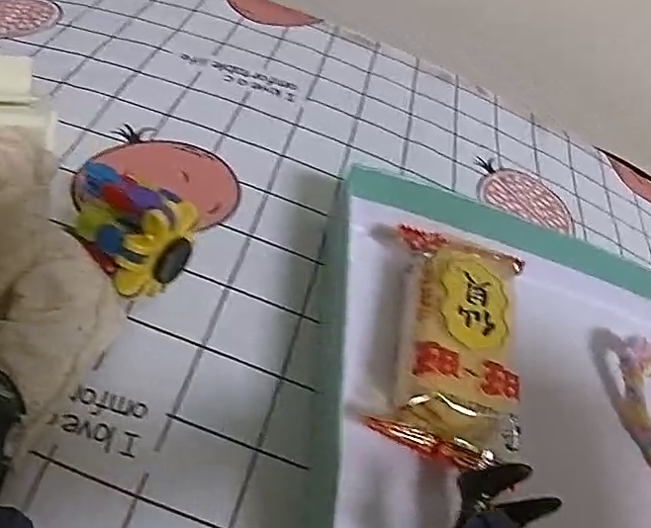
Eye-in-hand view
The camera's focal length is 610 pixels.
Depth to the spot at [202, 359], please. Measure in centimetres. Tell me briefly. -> Estimated at 20.0 cm.
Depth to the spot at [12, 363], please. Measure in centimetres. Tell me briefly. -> About 15.1 cm from the camera.
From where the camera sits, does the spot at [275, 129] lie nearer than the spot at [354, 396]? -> nope
